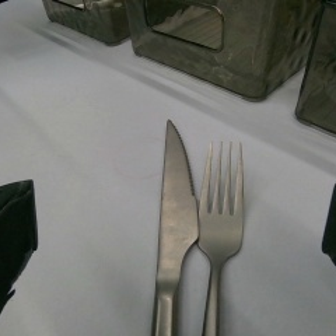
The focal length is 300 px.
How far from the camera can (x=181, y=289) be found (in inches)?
5.56

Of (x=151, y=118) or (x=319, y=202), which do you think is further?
(x=151, y=118)

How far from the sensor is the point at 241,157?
0.19 metres

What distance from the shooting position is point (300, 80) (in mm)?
241

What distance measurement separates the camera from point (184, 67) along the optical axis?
0.856ft

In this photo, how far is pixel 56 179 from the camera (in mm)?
196

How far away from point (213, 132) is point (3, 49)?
0.29 m

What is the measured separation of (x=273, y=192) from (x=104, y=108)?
0.15 meters

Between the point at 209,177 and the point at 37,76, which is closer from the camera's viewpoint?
the point at 209,177

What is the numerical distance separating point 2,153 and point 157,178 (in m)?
0.12

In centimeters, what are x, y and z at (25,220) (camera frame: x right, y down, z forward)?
(-3.8, 1.4, 7.8)

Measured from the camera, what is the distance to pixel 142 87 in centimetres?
26.0

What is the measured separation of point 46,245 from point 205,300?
8.9 cm

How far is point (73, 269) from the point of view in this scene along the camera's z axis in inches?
6.00

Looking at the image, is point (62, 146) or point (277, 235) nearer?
point (277, 235)

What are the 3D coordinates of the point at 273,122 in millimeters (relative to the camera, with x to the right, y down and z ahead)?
(72, -31, 212)

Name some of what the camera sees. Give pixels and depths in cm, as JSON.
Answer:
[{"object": "fork", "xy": [219, 216], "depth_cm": 16.5}, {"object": "knife", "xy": [174, 210], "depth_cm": 16.9}]

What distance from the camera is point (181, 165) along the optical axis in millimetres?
190
